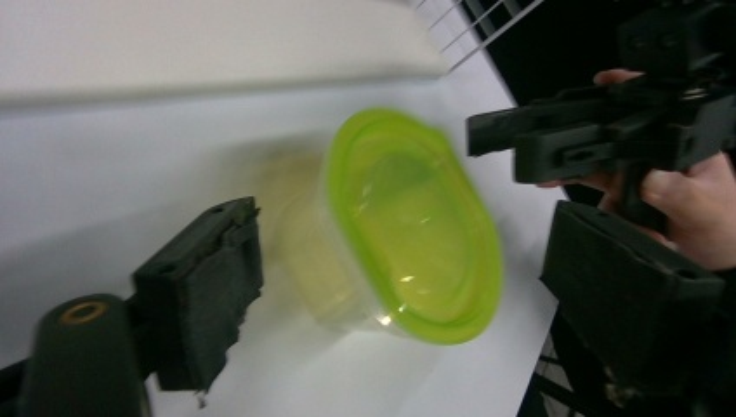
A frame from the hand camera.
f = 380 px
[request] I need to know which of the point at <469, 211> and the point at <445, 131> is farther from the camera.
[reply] point at <445, 131>
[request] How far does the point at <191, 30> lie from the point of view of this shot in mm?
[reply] 176
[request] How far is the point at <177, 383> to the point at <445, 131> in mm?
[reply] 313
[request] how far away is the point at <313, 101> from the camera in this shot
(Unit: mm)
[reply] 236
